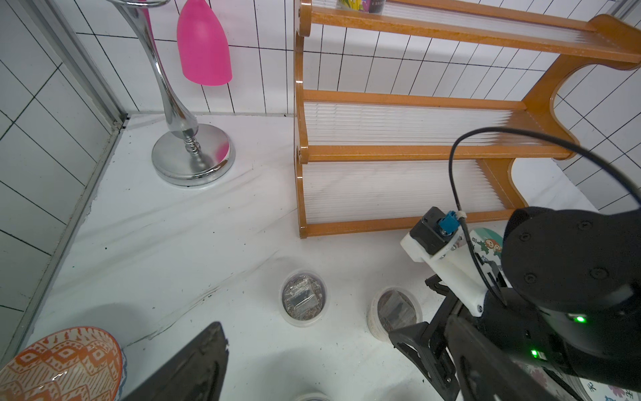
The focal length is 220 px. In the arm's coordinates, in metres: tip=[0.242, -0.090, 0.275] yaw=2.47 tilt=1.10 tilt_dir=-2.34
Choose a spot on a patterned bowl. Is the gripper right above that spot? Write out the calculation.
Patterned bowl: pixel (72, 365)
Going straight down, the gripper lands at: (297, 359)
Error right in the picture ≈ -0.263 m
Error up in the picture ≈ -0.005 m
Picture right, in the arm's axes = (cos(yaw), sin(yaw)) = (cos(2.47), sin(2.47)) = (-0.783, 0.622)
Picture up, in the arm's axes = (-sin(yaw), cos(yaw)) = (-0.622, -0.783)
Move = error right × picture right + error up × picture up = -0.263 × (-0.783, 0.622) + (-0.005) × (-0.622, -0.783) = (0.209, -0.160) m
Goal = tip + move = (0.242, -0.090) + (0.209, -0.160) = (0.451, -0.250) m
Length of the move = √(0.209² + (-0.160)²) = 0.263 m
Lined up (within 0.02 m)? 0.263 ≥ 0.02, so no
